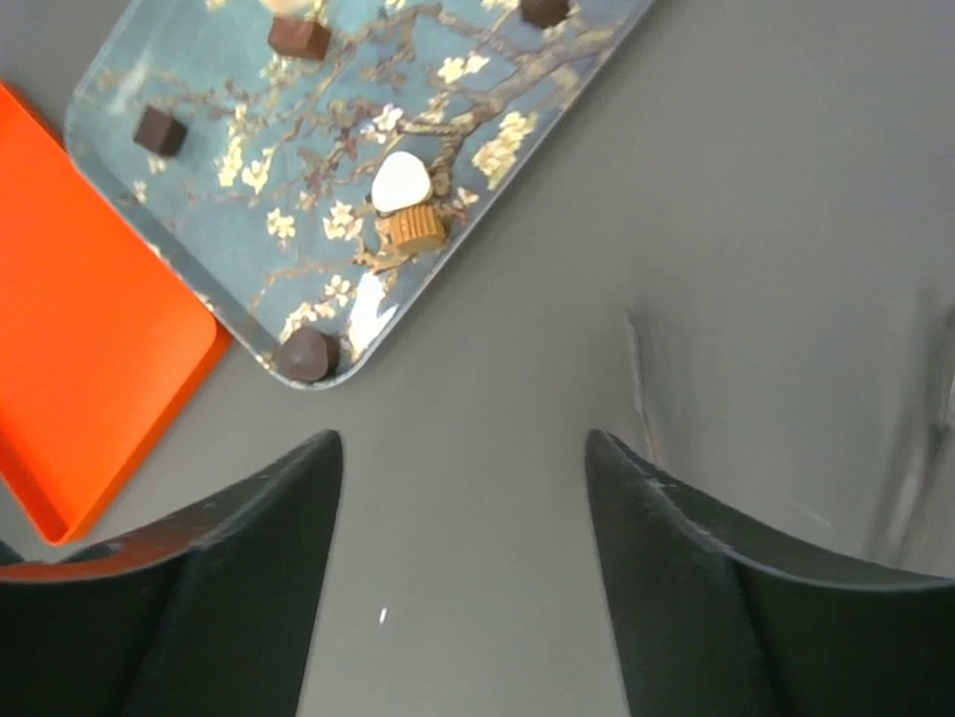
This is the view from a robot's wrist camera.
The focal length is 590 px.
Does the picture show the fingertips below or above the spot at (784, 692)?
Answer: The fingertips appear above the spot at (784, 692) in the picture.
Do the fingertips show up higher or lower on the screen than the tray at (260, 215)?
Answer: The fingertips are lower in the picture.
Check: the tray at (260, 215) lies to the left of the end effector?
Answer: Yes
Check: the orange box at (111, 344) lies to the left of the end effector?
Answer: Yes
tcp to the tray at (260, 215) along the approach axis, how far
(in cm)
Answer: About 23.1 cm, forward only.
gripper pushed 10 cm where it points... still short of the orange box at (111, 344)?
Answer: Yes
